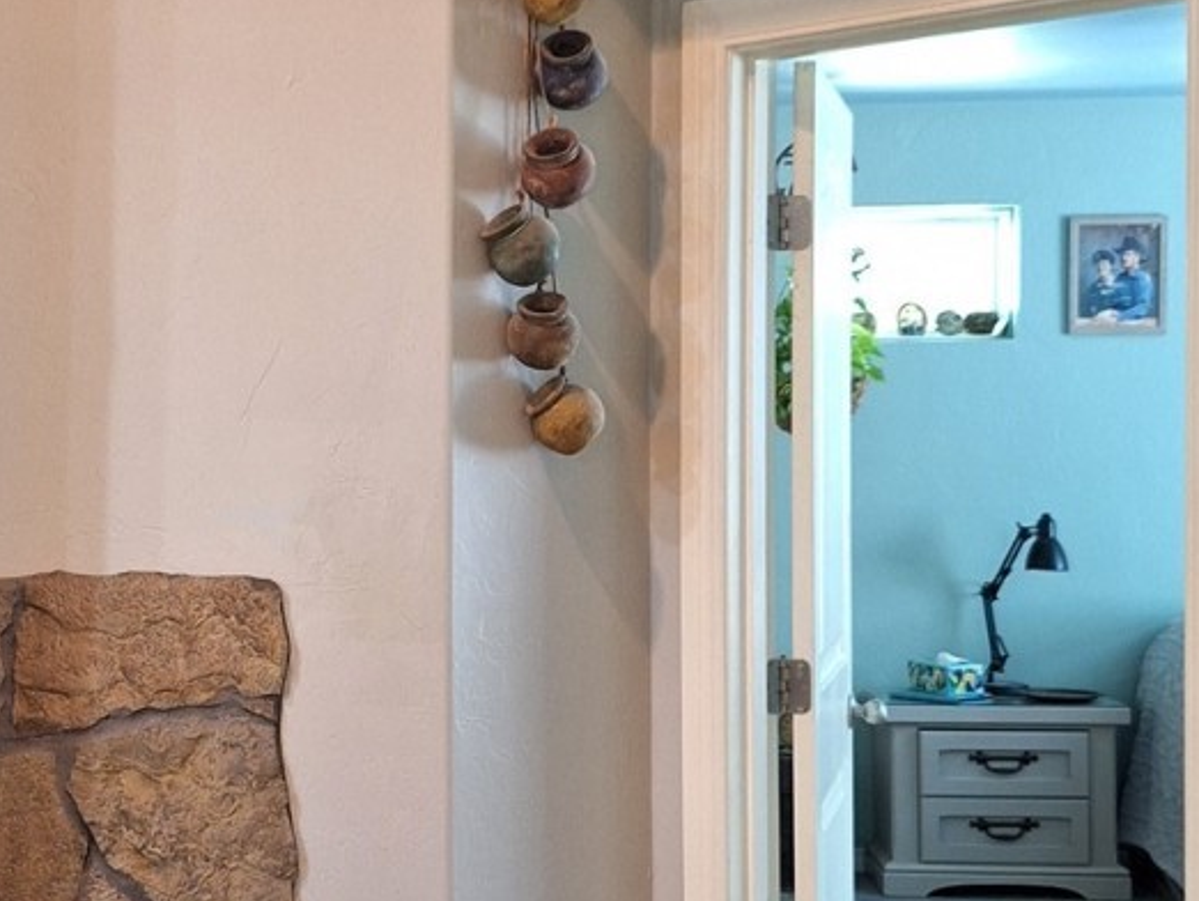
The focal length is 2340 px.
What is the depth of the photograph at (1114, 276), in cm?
728.7
